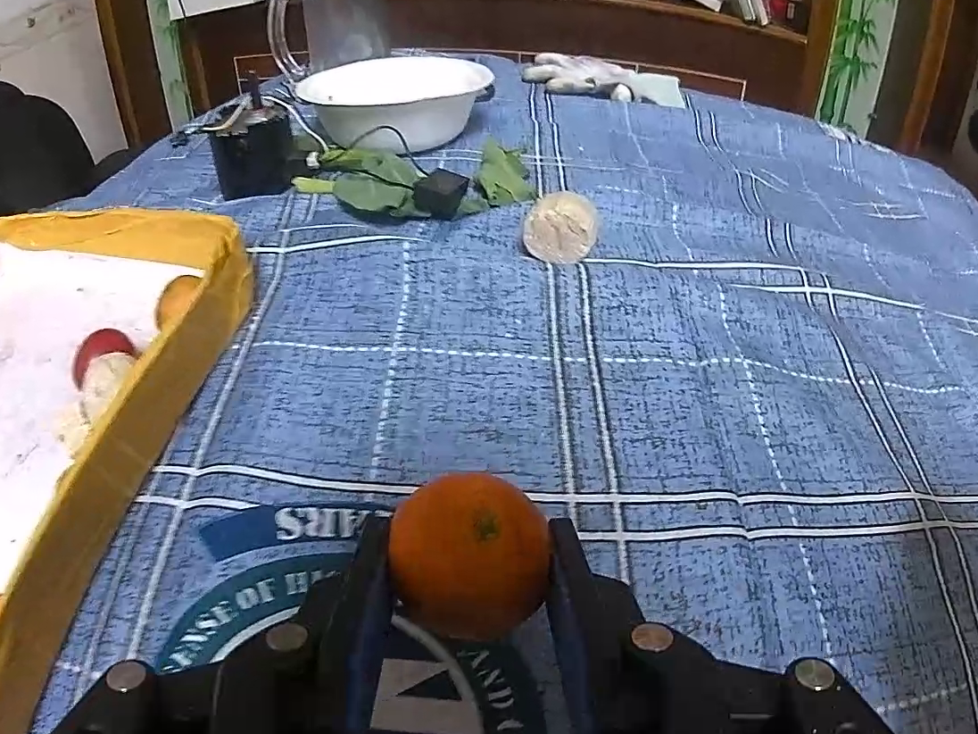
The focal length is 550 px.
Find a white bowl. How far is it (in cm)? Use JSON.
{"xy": [387, 87], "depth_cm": 41.4}
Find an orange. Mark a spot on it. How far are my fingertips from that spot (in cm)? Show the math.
Where the fingertips would meet: pixel (468, 534), depth ≈ 13.1 cm
Orange: pixel (467, 537), depth ≈ 9.6 cm
Forward = object depth − fingertip depth = 9.6 − 13.1 = -3.5 cm
Right of the fingertips ≈ 0.0 cm
Down from the fingertips ≈ -0.8 cm
Distance = √(forward² + right² + down²) = √((-3.5)² + 0.0² + (-0.8)²) = 3.6 cm
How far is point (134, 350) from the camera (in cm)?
21.2
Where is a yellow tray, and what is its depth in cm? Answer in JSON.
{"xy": [90, 502], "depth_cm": 14.9}
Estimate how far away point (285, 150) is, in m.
0.328
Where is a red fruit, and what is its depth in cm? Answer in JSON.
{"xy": [105, 340], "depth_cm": 19.9}
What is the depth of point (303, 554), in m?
0.168
